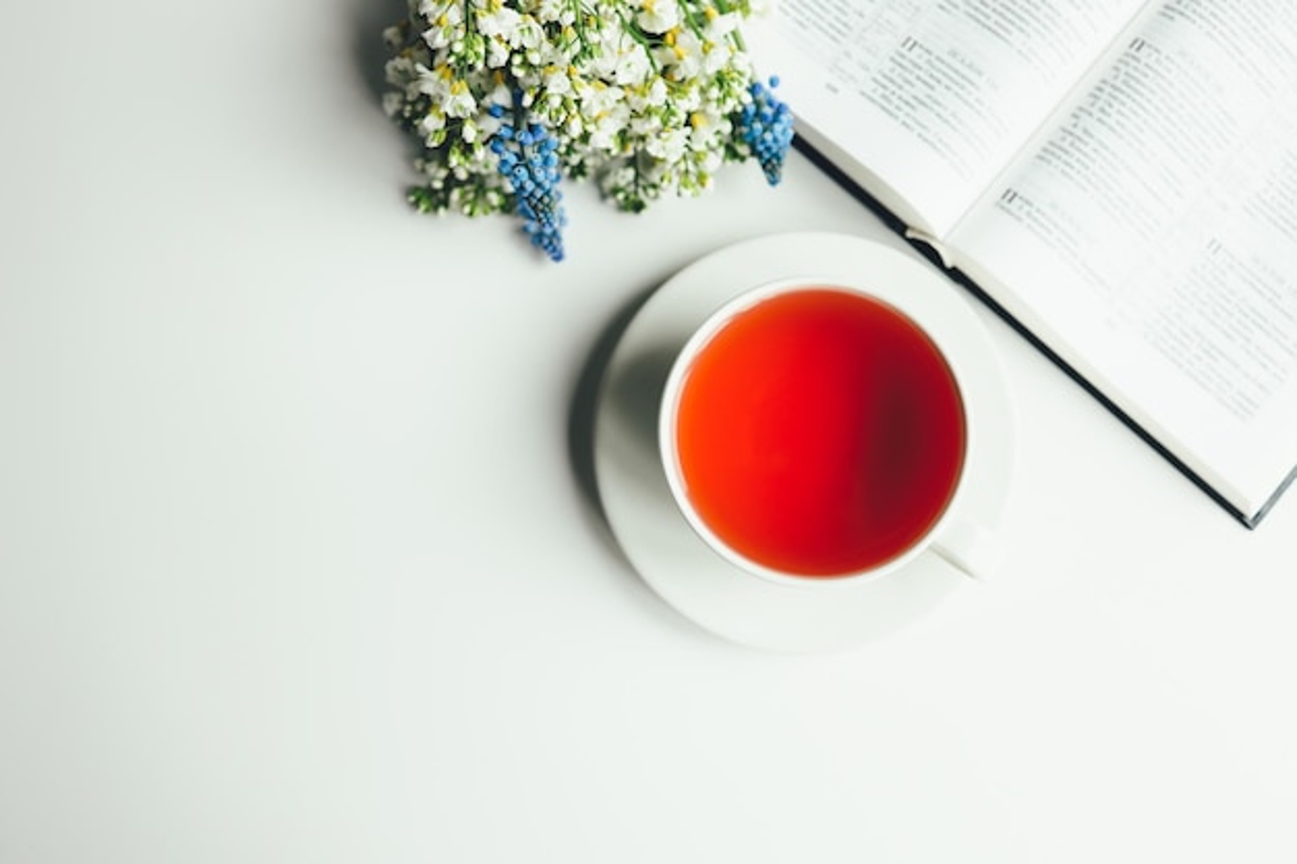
the blue flower near <533, 183> end-to-end length (centimeters) = 5.1
breadth of the ceramic cup rim near <678, 386> (centimeters) = 9.9
the cup of tea near <821, 436> grip opening (centimeters) = 10.3
the white saucer near <666, 523> width across (centimeters) = 14.3
